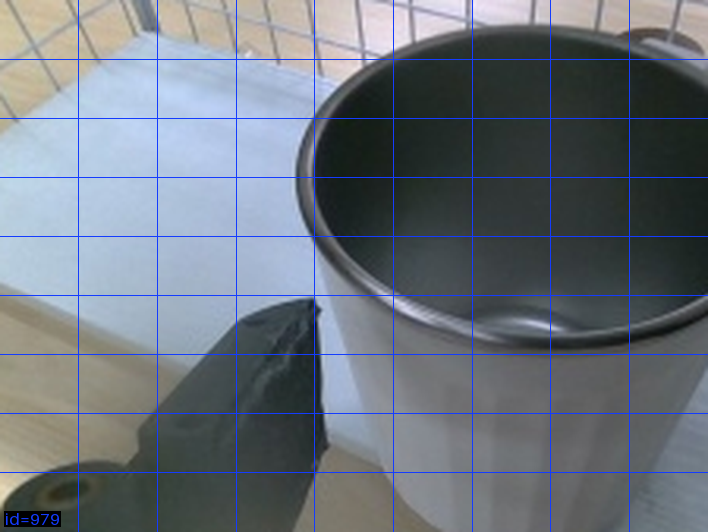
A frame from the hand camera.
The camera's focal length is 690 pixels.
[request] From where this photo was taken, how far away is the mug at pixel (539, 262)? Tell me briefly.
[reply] 17.7 cm from the camera.
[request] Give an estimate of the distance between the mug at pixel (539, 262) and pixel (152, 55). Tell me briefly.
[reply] Somewhere around 25.6 cm.
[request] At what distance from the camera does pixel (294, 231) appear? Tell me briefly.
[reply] Depth: 26.4 cm.
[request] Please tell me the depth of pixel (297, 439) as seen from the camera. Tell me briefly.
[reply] Maybe 9.5 cm.
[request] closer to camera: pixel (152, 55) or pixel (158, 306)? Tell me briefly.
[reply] Closer: pixel (158, 306)
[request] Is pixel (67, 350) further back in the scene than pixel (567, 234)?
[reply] yep
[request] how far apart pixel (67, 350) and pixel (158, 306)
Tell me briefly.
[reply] ~4.1 cm
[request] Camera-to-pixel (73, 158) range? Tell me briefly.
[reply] The camera is 31.1 cm from pixel (73, 158).
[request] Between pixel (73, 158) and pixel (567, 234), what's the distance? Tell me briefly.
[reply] Estimated: 22.3 cm.
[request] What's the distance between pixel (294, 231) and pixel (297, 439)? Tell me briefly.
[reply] Roughly 17.4 cm.
